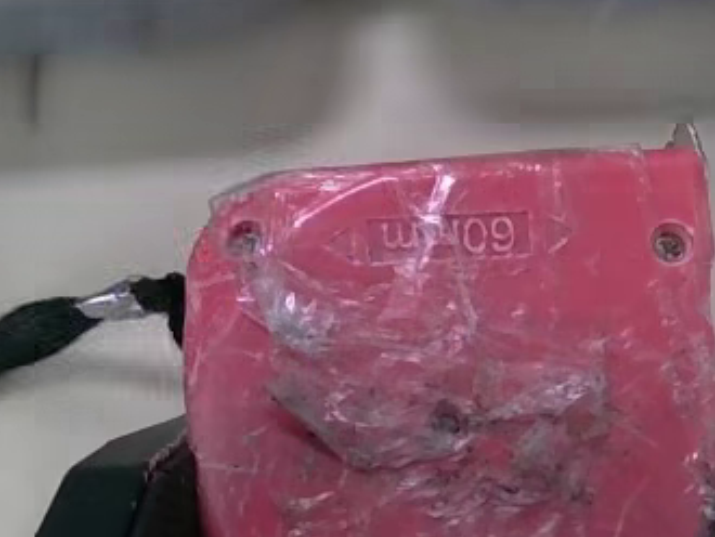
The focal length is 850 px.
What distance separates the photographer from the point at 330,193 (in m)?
0.093

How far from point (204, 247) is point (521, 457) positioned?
0.041 m

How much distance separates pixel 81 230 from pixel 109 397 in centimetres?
2.5

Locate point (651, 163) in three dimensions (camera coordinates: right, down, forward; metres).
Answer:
(0.031, -0.011, 0.091)

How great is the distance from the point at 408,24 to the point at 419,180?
4.3 cm

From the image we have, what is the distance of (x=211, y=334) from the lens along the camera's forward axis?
9.0 cm

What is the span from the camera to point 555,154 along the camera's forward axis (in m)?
0.093

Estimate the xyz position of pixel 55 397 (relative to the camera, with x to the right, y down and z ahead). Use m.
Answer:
(-0.040, 0.017, 0.112)

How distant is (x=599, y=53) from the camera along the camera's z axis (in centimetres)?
12.2

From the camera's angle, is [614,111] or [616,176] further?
[614,111]

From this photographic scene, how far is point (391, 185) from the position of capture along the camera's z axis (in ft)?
0.303

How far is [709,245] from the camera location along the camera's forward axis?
0.089m

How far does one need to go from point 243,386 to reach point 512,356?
28 mm

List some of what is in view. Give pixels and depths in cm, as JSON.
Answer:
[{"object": "red tape measure", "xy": [449, 418], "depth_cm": 8.4}]

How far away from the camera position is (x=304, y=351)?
88 millimetres

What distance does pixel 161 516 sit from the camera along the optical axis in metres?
0.076

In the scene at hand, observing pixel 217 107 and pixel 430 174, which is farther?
pixel 217 107
